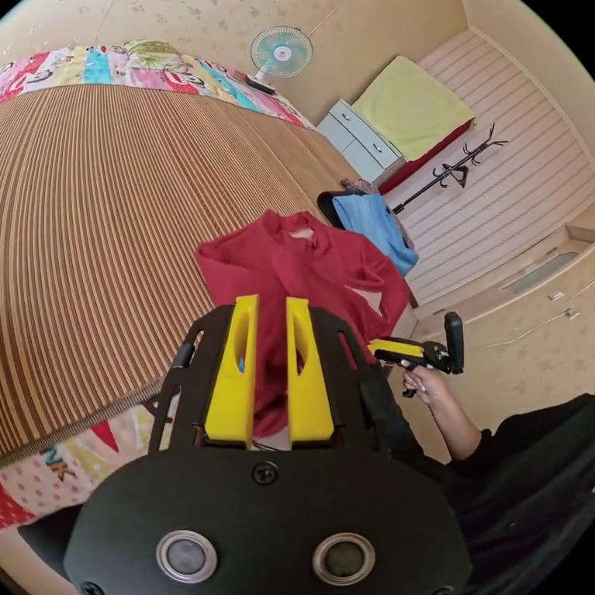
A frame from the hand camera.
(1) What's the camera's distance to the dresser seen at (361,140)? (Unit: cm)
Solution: Approximately 207.9cm
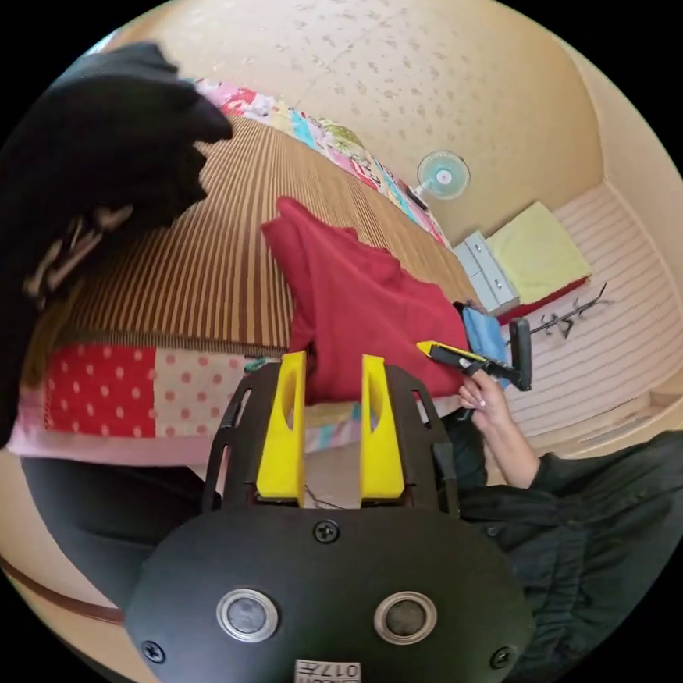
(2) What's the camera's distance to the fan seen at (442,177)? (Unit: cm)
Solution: Approximately 147.4cm
